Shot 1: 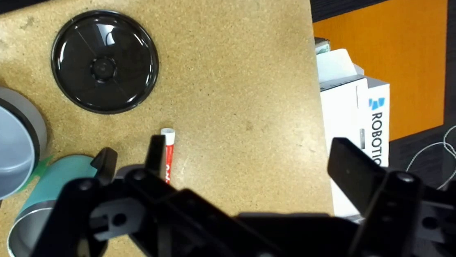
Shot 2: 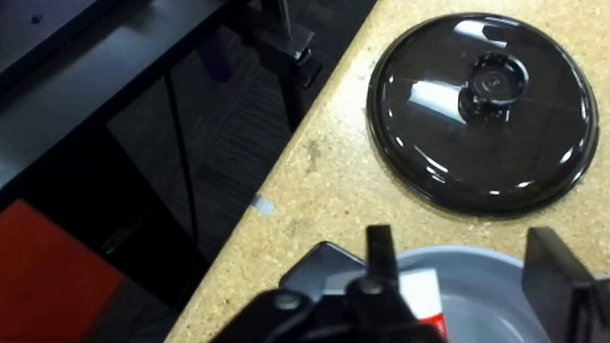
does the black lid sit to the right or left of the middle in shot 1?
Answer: Left.
